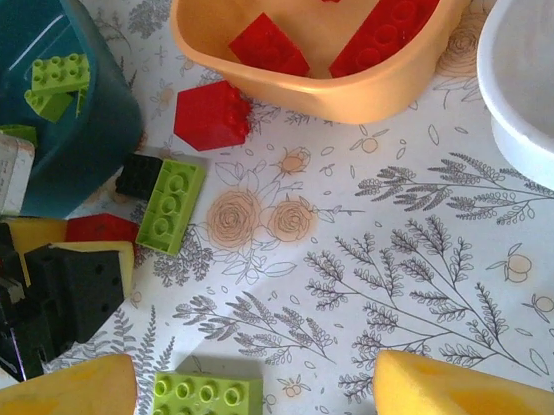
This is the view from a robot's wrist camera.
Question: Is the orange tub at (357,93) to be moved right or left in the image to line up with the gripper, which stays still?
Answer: left

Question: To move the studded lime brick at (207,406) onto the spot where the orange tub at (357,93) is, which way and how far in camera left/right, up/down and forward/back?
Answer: right by 74 mm, up by 163 mm, back by 34 mm

